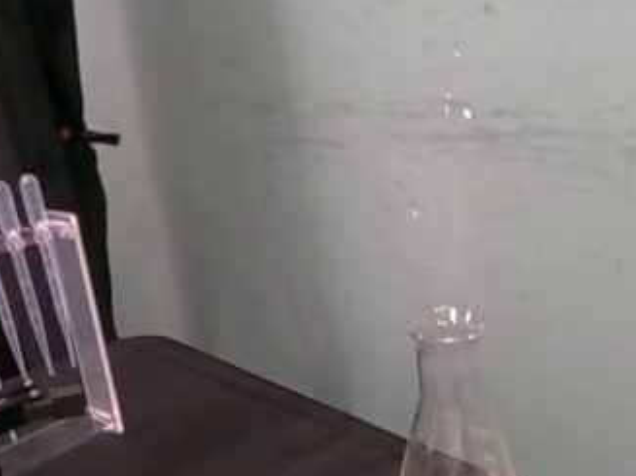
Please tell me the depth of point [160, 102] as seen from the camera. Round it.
Roughly 130 cm
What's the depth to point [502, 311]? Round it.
Roughly 84 cm
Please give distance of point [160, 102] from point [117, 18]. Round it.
Roughly 17 cm
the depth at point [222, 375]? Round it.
Roughly 73 cm
